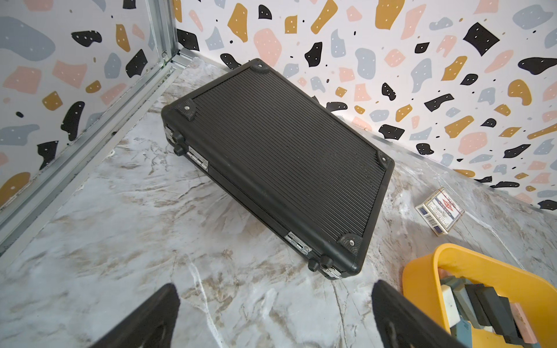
the white eraser at (x=453, y=317) L/R of the jaws = right
gap fingertips the black case at (x=294, y=164) (millimeters) = 177
Up/down (gripper camera) from the gripper axis to the white eraser at (x=453, y=317) = down
